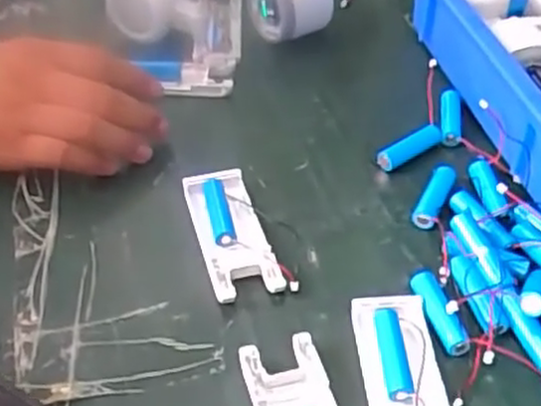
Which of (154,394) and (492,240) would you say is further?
(492,240)

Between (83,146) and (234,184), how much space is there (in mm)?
101

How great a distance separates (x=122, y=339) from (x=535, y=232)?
251 millimetres

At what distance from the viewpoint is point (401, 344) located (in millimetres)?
391

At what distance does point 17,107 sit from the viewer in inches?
18.30

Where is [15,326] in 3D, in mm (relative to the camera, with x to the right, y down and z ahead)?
(-141, 68, 402)

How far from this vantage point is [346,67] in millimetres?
586

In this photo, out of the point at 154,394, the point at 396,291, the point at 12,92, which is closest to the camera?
the point at 154,394

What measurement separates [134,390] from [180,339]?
0.04 meters

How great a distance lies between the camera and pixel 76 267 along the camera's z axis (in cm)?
43.8

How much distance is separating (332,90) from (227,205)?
15.2 cm

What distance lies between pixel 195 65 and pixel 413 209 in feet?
0.72

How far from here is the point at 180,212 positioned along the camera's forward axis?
471 millimetres

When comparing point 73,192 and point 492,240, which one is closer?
point 492,240

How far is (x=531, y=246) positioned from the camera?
1.386 feet

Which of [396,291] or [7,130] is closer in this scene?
[396,291]

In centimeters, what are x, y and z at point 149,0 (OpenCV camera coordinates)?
(-10.1, -16.9, 60.5)

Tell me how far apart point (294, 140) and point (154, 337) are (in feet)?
0.63

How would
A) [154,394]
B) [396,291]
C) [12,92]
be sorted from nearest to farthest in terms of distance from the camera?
[154,394] → [396,291] → [12,92]

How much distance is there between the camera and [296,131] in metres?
0.53

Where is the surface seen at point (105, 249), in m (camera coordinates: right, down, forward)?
(-0.102, 0.029, 0.448)

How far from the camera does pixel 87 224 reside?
1.512 feet

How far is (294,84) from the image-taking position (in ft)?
1.90
